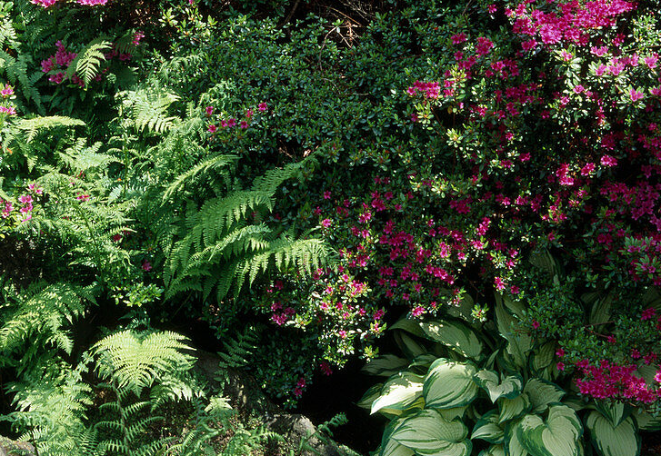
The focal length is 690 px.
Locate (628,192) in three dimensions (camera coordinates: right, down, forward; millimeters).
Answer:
(1382, -171, 3324)

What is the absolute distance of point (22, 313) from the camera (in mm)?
3193

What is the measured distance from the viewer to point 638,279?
322 cm

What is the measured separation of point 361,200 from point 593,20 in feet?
4.55

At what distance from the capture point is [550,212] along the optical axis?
3.35 m

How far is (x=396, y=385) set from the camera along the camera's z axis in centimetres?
349

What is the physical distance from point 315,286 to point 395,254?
0.42 metres

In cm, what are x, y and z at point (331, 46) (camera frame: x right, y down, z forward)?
(0, -103, 385)

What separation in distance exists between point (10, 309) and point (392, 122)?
7.29 feet

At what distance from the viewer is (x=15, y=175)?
365 cm

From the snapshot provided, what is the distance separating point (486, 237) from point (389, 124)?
753 mm

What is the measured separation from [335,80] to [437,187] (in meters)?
0.89

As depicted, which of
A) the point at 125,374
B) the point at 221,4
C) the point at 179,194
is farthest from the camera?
the point at 221,4

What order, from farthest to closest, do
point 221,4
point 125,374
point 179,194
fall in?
point 221,4, point 179,194, point 125,374

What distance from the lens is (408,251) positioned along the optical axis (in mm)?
3421

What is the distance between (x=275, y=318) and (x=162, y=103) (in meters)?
1.38

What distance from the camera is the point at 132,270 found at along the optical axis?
11.2 feet

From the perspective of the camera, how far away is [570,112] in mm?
3263

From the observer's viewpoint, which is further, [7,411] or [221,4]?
[221,4]

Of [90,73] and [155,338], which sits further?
[90,73]

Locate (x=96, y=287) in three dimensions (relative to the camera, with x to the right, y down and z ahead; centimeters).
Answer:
(-118, 30, 341)

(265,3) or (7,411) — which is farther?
(265,3)

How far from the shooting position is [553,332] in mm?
3298
